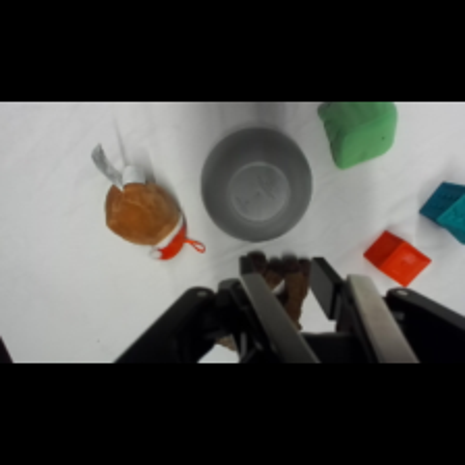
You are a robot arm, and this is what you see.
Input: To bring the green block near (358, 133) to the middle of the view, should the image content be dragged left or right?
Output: left
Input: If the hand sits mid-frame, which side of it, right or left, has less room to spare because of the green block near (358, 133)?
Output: right
